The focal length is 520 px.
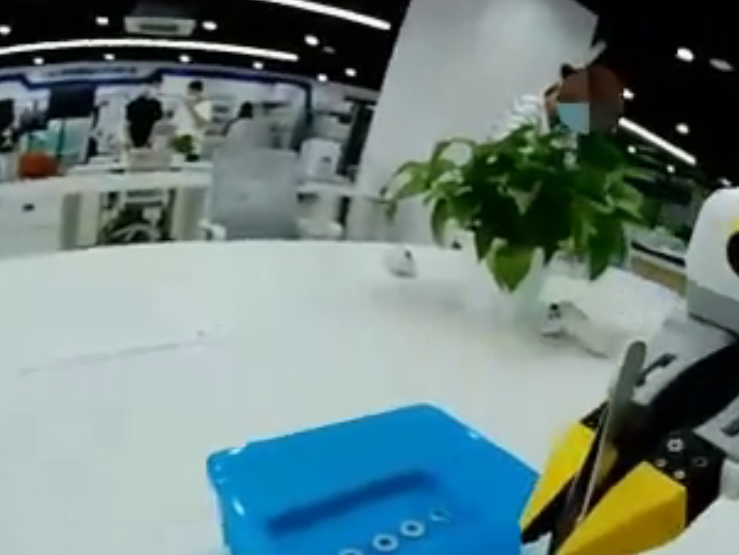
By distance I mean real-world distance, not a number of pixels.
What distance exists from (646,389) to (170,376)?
1.387ft

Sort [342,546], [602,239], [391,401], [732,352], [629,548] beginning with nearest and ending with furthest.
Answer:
[629,548]
[732,352]
[342,546]
[391,401]
[602,239]

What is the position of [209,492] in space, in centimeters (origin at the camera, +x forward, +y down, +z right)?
(31.2, 12.9, -11.3)

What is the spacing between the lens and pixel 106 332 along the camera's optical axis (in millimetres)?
558

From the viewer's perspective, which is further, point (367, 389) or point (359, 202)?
point (359, 202)

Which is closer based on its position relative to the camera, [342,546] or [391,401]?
[342,546]

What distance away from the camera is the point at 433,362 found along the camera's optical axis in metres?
0.577

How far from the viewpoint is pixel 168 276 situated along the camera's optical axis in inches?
31.68

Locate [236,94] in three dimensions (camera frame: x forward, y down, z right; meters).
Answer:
(4.903, -1.855, -1.429)

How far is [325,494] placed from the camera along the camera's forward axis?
304mm

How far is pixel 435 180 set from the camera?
764 mm

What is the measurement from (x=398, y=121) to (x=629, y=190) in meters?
2.789

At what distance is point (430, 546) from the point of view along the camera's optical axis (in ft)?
0.694

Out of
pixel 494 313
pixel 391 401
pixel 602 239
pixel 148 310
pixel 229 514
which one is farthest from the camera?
pixel 494 313

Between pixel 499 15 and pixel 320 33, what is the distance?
2.631 m

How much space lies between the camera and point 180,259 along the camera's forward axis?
36.65 inches

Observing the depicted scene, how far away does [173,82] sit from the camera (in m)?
4.705

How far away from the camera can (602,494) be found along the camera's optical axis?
0.502 ft

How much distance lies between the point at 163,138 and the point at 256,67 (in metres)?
1.120

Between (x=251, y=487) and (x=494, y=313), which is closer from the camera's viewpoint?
(x=251, y=487)

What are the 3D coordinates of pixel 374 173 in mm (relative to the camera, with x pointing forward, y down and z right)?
(3504, -707, 1)

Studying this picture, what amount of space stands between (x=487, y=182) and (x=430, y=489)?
492 mm

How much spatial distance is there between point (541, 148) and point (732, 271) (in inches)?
23.48
